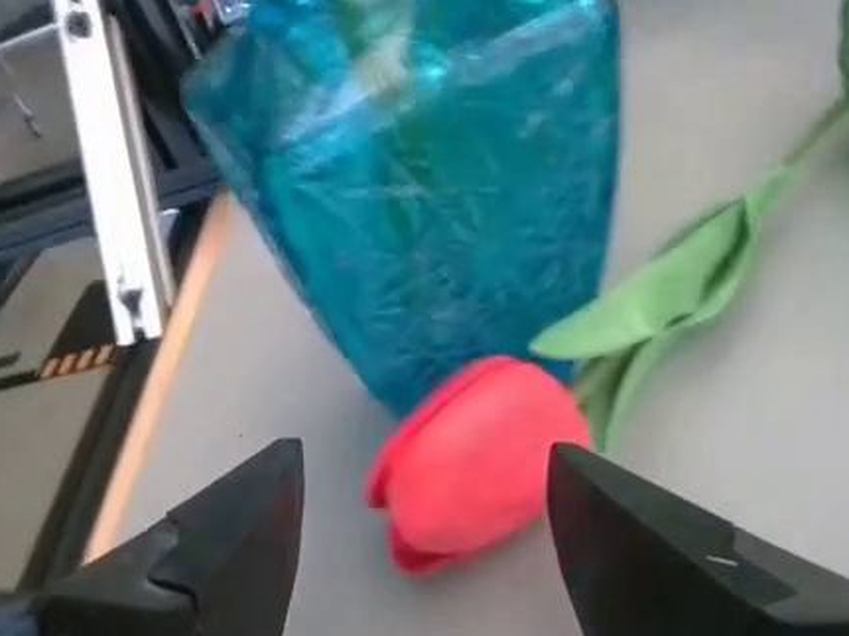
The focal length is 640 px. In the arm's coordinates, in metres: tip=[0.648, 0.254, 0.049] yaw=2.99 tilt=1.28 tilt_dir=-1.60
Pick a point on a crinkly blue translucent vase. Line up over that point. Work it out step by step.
Crinkly blue translucent vase: at (416, 184)
Spot straight below the gripper: (451, 499)
Error right in the picture ~ 0.011 m, ignoring height (the point only appears left of the landing spot because of the viewpoint)
Error up in the picture ~ 0.025 m
Picture right, in the arm's axes = (cos(yaw), sin(yaw)) = (cos(2.99), sin(2.99)) = (-0.989, 0.151)
Picture up, in the arm's axes = (-sin(yaw), cos(yaw)) = (-0.151, -0.989)
Move = error right * picture right + error up * picture up = 0.011 * (-0.989, 0.151) + 0.025 * (-0.151, -0.989) = (-0.015, -0.023) m
New position = tip + move = (0.648, 0.254) + (-0.015, -0.023) = (0.633, 0.231) m
Length of the move = sqrt((-0.015)**2 + (-0.023)**2) = 0.027 m
Lined up to begin with (within 0.02 m)? 0.027 >= 0.02, so no
